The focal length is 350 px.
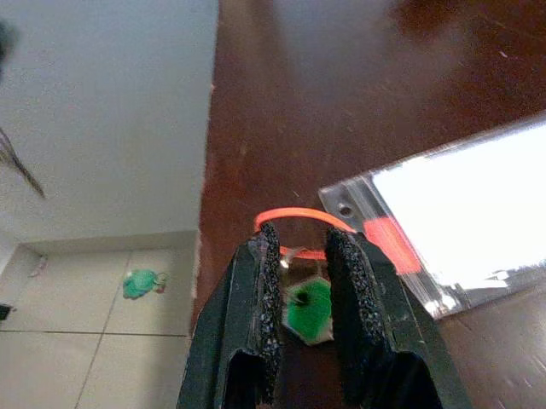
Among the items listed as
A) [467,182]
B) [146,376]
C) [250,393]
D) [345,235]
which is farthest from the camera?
[146,376]

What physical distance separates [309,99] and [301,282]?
0.106 meters

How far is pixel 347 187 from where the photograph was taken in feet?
0.468

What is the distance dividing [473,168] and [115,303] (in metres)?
1.006

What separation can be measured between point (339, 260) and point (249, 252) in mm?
24

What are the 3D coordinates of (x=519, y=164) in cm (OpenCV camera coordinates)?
(9.6, -1.4, 13.0)

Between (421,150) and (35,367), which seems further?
(35,367)

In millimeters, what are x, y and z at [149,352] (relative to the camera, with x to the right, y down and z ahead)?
(-299, 377, 841)

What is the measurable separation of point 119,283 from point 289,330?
0.993m

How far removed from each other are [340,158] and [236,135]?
0.058m

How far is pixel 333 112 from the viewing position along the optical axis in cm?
17.4

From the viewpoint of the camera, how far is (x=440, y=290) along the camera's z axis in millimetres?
113

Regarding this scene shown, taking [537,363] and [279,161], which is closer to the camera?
[537,363]

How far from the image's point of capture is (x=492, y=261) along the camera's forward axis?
0.373ft

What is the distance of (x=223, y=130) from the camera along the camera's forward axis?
0.187 meters

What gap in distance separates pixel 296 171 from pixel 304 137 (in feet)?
0.074

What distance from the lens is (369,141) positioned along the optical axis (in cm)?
15.7

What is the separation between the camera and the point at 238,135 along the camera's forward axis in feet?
0.594

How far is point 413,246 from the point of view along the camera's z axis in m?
0.123

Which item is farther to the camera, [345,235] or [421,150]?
[421,150]

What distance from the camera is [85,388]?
0.823 meters

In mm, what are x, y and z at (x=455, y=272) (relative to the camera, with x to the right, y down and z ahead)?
(62, 25, 115)

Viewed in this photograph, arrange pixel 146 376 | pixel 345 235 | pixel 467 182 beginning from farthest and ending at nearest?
pixel 146 376 > pixel 467 182 > pixel 345 235
